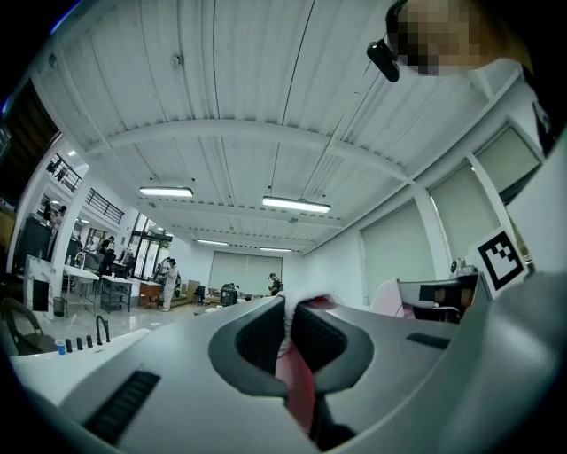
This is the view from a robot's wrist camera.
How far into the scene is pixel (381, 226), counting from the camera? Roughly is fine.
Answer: Somewhere near 257cm.
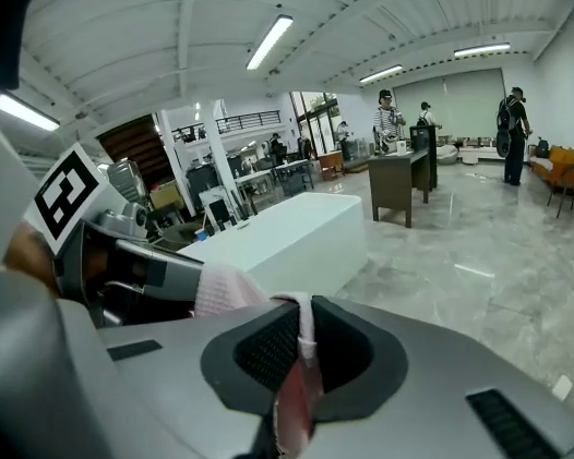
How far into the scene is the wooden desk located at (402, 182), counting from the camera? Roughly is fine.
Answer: Somewhere near 132cm.
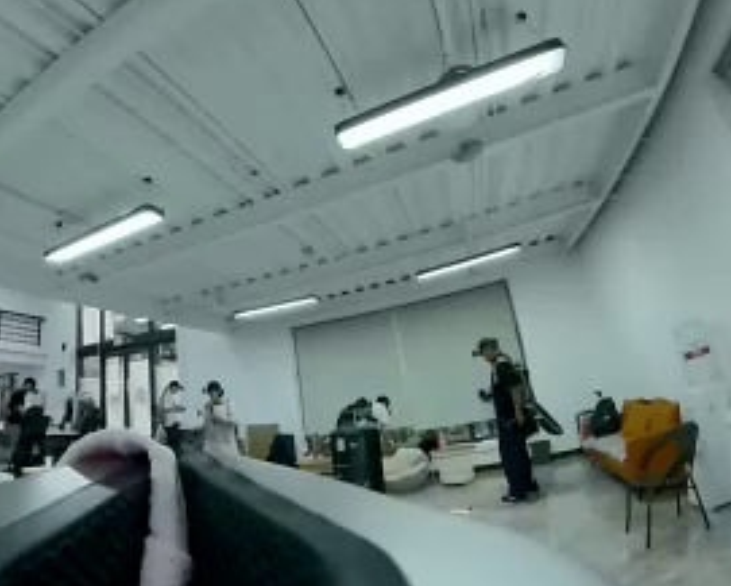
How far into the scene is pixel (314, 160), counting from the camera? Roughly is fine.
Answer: Somewhere near 288cm.
